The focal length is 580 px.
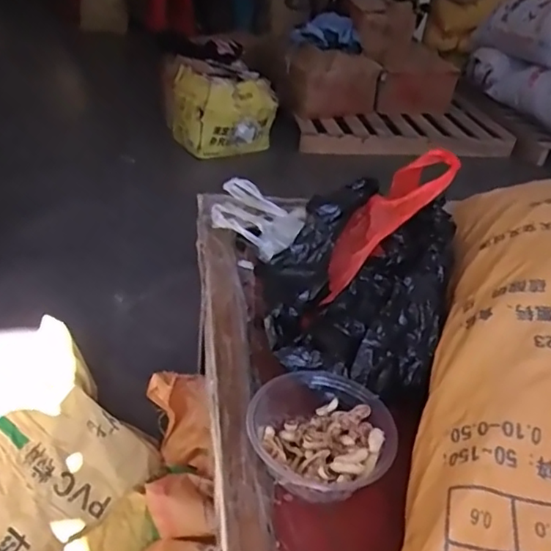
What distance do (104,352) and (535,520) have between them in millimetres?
1582

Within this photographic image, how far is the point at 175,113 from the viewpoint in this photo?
9.175ft

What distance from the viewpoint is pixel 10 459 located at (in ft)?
3.83

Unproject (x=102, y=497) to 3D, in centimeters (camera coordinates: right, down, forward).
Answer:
(-32.1, 41.2, 107.7)

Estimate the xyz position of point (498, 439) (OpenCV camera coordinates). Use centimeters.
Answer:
(17.2, 12.7, 44.7)

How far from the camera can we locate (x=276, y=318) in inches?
24.04

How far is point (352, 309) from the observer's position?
633mm

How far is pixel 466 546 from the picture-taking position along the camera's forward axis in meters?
0.41

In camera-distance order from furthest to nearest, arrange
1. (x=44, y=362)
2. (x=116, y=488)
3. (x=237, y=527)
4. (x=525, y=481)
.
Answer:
(x=44, y=362) → (x=116, y=488) → (x=237, y=527) → (x=525, y=481)

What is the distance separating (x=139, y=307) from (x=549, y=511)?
5.540 ft

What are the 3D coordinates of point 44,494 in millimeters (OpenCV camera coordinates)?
(-420, 398, 1052)

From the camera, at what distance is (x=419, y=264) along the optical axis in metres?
0.63

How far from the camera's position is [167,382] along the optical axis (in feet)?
3.56

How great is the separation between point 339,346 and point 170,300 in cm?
154.0

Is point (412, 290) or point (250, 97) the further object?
point (250, 97)

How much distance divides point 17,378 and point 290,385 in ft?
4.45

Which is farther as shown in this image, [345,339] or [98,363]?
[98,363]

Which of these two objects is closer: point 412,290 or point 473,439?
point 473,439

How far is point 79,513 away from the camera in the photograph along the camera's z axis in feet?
3.46

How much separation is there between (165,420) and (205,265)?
18.63 inches

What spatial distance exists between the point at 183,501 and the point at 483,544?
0.66 metres

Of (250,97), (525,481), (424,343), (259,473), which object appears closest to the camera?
(525,481)

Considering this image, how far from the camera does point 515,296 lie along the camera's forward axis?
53.8 cm
